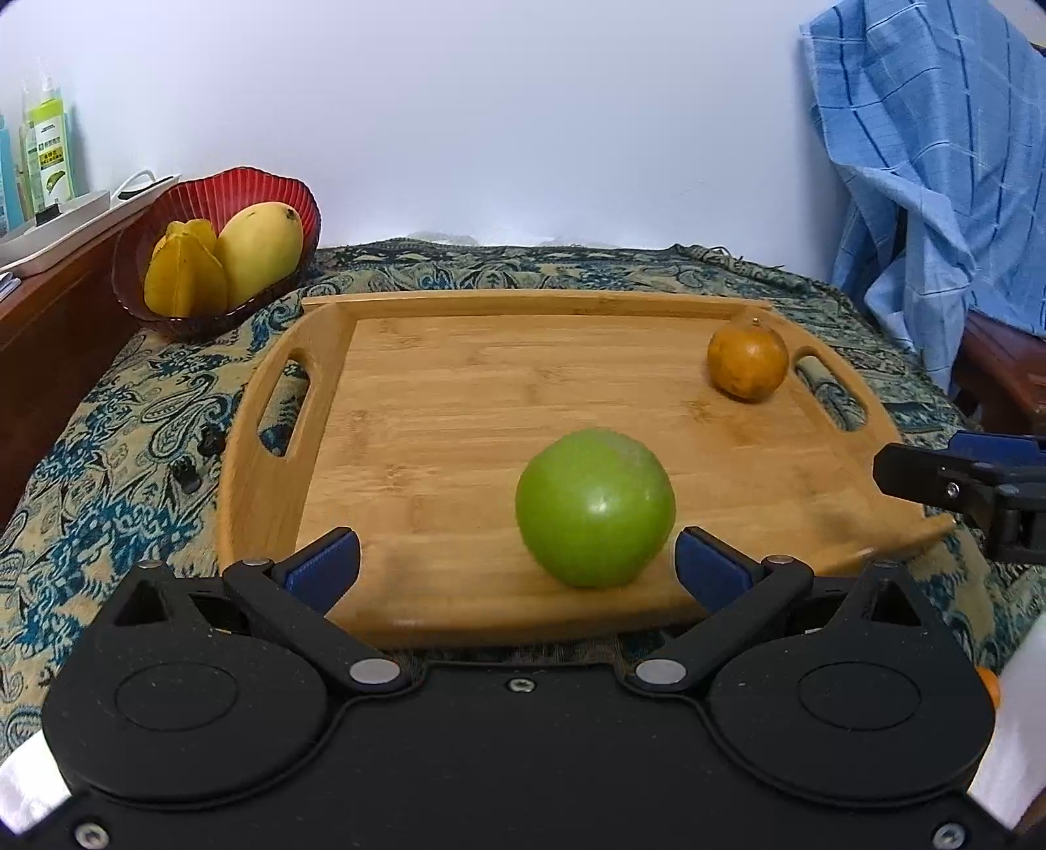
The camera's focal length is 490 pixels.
Operator: What's the actual width across the green apple?
(A) 6 centimeters
(B) 12 centimeters
Robot: (A) 6 centimeters
Operator: At what distance from the camera does the brownish-orange fruit seen at [746, 352] appear?
(A) 27 centimeters
(B) 19 centimeters
Robot: (A) 27 centimeters
Operator: Which is nearer to the camera, would you say: the red bowl or the green apple?
(A) the red bowl
(B) the green apple
Robot: (B) the green apple
